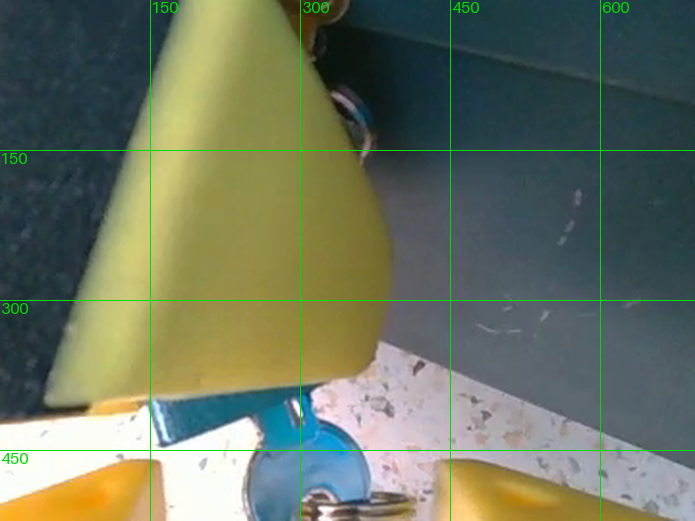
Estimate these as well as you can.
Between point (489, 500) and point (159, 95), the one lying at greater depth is point (489, 500).
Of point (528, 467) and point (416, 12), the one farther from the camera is point (528, 467).
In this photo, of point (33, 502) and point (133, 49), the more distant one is point (33, 502).
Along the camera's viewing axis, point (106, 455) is 17.0 centimetres out.
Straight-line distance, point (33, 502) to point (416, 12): 6.3 centimetres.
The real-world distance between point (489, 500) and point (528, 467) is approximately 9.5 centimetres.
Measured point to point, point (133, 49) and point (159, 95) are 0.3 centimetres apart.
